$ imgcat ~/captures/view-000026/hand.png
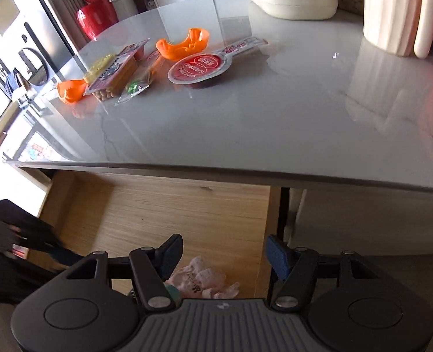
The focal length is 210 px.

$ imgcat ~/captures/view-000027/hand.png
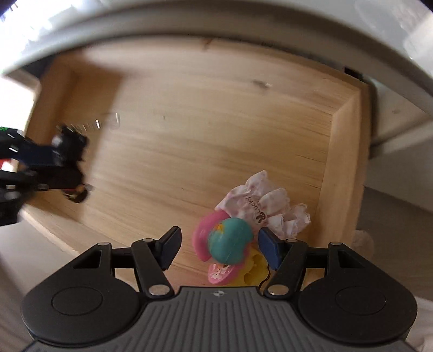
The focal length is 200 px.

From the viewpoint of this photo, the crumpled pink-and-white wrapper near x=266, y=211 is 15.9 centimetres away.
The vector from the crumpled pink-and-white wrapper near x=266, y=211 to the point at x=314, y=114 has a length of 11.9 centimetres.
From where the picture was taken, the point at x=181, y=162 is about 20.4 centimetres away.
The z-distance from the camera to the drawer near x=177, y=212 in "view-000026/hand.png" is 28.8 centimetres.
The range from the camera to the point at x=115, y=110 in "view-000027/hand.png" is 21.5 centimetres.
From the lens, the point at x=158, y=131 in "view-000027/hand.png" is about 20.7 centimetres away.
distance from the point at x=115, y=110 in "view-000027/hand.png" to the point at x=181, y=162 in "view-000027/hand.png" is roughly 11.4 centimetres
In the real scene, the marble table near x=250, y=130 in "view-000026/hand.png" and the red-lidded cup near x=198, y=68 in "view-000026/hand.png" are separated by 8.8 centimetres, point to point.
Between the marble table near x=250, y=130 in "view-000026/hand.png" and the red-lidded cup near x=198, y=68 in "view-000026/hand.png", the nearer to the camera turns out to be the marble table.
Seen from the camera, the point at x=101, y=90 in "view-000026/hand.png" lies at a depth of 20.3 centimetres.
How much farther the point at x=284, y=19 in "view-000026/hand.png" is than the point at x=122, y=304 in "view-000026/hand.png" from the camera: 18.6 centimetres.
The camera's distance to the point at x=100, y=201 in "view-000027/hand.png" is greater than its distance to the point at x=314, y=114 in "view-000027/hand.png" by 2.9 centimetres.
